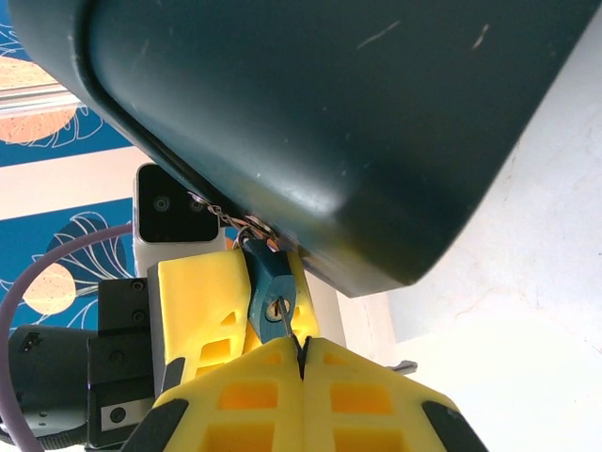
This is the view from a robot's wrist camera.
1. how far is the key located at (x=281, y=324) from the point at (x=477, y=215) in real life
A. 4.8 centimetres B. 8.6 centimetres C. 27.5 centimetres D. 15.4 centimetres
D
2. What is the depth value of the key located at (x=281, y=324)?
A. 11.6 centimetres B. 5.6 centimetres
A
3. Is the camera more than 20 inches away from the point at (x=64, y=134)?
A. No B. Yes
B
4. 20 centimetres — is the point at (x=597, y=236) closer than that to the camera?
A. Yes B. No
A
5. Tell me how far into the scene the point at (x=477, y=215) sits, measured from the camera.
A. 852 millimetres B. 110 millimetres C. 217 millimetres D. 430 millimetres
C
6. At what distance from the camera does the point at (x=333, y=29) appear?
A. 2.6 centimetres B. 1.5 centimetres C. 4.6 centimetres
C
